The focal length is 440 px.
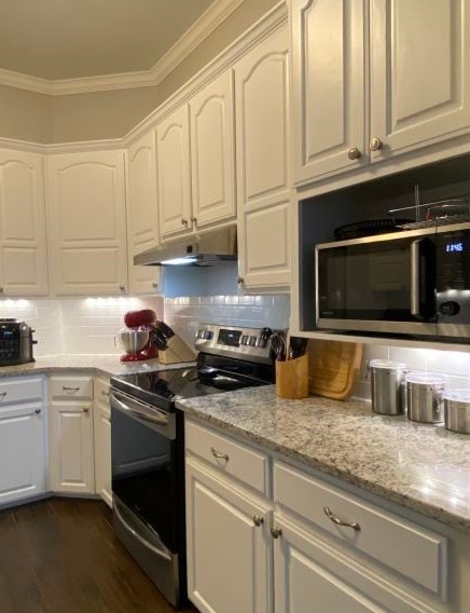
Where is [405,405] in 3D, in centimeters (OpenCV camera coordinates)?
(61, 35, 158)

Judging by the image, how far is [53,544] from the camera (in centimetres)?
245

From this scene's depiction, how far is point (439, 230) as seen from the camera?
1.18 meters

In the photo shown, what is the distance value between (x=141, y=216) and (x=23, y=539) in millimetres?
2117

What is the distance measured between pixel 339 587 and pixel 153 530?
1142 mm

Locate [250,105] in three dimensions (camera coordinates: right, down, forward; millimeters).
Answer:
(66, -862, 1952)

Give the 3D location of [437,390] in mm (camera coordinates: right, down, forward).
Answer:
(670, 280, 1478)

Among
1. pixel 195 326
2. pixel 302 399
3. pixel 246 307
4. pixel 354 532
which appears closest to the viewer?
pixel 354 532

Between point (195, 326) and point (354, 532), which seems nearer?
point (354, 532)

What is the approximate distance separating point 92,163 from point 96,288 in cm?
90

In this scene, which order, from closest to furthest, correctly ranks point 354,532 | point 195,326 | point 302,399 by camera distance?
1. point 354,532
2. point 302,399
3. point 195,326

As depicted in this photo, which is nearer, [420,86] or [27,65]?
[420,86]

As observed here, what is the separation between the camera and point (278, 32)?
5.91 ft

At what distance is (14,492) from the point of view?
285 centimetres

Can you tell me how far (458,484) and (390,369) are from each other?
0.60 meters

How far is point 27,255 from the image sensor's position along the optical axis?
3.23m

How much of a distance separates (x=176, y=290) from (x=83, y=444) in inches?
47.5

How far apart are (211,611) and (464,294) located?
4.96 ft

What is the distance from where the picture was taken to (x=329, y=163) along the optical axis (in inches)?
58.8

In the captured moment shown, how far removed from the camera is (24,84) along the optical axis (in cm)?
349

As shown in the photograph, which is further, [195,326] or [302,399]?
[195,326]

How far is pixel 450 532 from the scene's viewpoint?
0.92 metres

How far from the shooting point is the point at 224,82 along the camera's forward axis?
2134 mm
